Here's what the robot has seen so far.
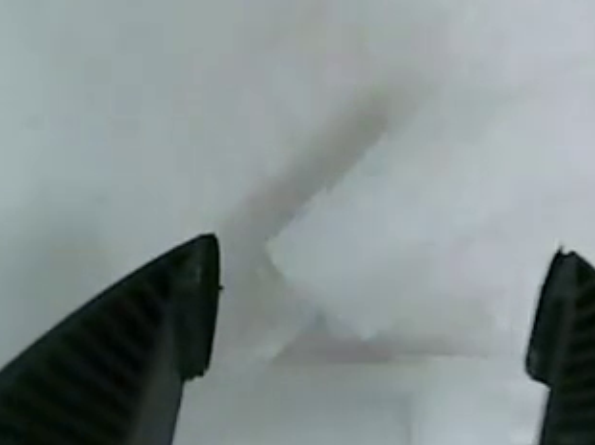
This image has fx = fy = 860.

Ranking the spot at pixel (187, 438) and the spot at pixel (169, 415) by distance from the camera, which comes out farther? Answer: The spot at pixel (187, 438).
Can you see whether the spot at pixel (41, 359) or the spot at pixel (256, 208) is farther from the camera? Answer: The spot at pixel (256, 208).
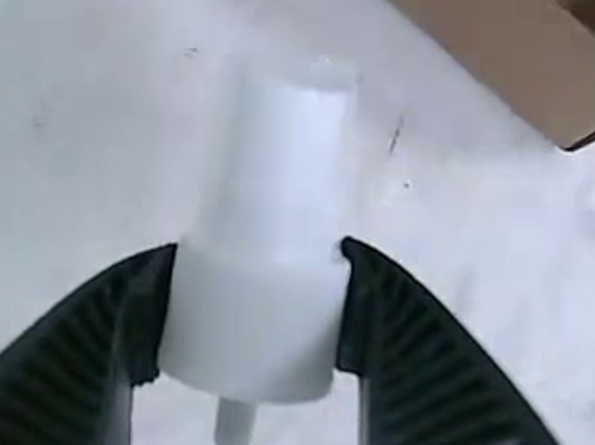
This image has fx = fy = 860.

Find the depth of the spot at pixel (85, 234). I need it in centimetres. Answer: About 22.2 centimeters.
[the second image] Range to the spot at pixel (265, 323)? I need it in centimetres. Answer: About 12.5 centimeters.
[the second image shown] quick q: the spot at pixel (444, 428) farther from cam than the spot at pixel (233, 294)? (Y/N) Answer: N.
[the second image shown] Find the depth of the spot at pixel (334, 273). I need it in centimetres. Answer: About 12.8 centimeters.
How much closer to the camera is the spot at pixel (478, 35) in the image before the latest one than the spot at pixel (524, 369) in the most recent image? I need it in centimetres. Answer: 7.7 centimeters.
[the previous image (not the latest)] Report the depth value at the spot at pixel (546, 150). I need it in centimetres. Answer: About 15.5 centimeters.
